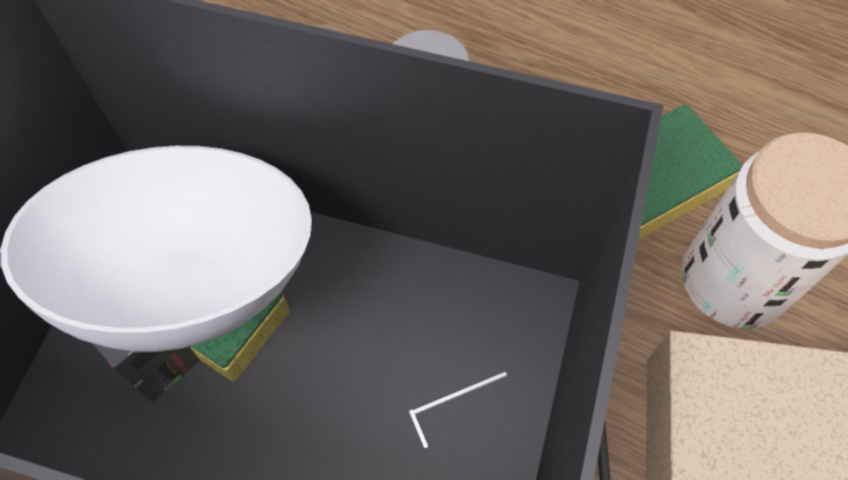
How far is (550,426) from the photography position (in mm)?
525

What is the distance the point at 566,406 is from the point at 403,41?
11.15 inches

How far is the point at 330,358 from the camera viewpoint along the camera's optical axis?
57.2cm

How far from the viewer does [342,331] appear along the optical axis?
1.908 ft

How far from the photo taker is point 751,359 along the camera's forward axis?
0.508 m

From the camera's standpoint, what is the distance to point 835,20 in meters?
0.721

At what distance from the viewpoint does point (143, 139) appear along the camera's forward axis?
600 mm

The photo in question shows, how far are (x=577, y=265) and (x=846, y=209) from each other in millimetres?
182

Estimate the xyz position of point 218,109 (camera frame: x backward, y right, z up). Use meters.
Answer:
(-0.529, -0.139, 0.088)

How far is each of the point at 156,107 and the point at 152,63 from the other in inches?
2.13

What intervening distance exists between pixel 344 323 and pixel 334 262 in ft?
0.168

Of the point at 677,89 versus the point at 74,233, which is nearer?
the point at 74,233

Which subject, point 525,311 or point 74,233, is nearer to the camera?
point 74,233

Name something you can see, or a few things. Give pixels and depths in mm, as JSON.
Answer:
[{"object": "jar", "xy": [772, 232], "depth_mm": 476}, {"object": "hex key", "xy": [446, 399], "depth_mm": 555}]

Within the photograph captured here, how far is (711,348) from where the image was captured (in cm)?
51.1

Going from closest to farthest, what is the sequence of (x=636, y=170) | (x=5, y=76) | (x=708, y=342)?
(x=636, y=170) < (x=5, y=76) < (x=708, y=342)

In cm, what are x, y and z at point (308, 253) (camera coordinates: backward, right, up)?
(-61.1, -9.0, -1.0)

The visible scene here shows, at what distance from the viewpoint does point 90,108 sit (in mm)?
563
